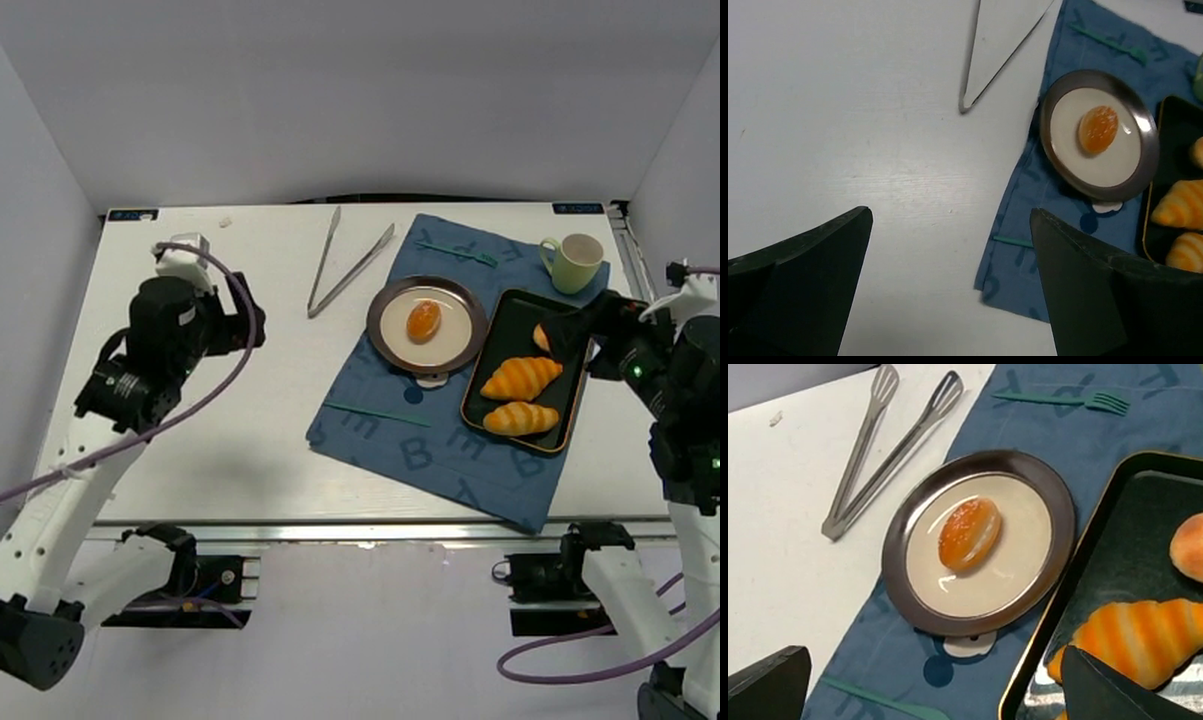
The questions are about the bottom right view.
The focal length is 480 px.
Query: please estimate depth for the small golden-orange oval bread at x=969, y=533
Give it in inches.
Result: 19.7
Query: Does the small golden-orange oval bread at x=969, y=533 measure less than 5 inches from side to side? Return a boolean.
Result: True
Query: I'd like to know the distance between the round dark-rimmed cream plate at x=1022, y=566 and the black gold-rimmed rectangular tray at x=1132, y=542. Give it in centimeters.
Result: 11.0
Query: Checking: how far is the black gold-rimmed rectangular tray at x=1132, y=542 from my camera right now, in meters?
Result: 0.467
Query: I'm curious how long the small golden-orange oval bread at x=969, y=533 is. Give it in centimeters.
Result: 8.6
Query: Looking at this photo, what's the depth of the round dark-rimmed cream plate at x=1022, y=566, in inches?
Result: 19.6
